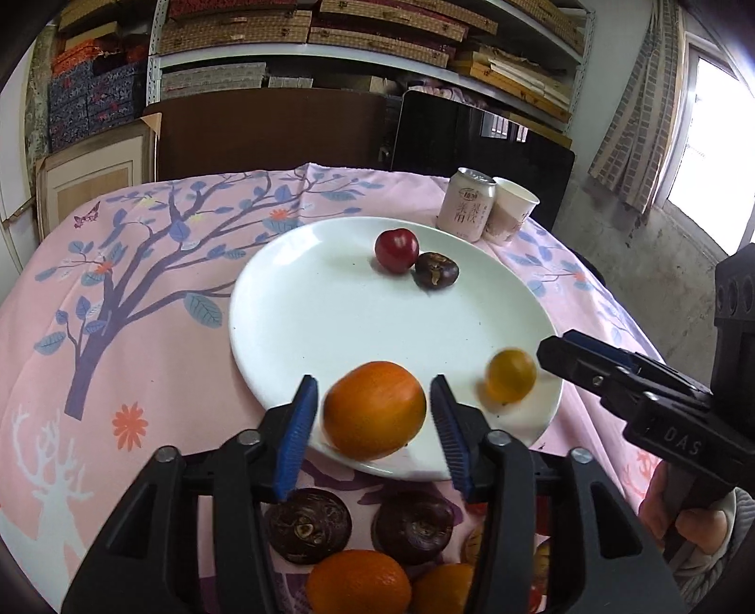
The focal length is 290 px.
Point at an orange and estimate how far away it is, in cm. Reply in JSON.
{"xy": [375, 408], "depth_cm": 10.3}
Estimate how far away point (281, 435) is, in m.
0.08
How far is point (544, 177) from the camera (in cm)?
111.5
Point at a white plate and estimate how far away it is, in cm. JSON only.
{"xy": [292, 307], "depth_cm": 21.6}
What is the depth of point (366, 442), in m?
0.10
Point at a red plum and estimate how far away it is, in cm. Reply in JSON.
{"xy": [397, 250], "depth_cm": 25.8}
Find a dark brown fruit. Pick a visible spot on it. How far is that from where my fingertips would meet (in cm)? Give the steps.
Where the fingertips would meet: at (372, 387), depth ≈ 13.1 cm
Dark brown fruit: at (436, 270), depth ≈ 25.6 cm
Forward = object depth - fingertip depth = 25.6 - 13.1 = 12.5 cm
Right of the fingertips ≈ 5.8 cm
Down from the fingertips ≈ -7.2 cm
Straight-line distance = sqrt(forward^2 + right^2 + down^2) = sqrt(12.5^2 + 5.8^2 + (-7.2)^2) = 15.5 cm
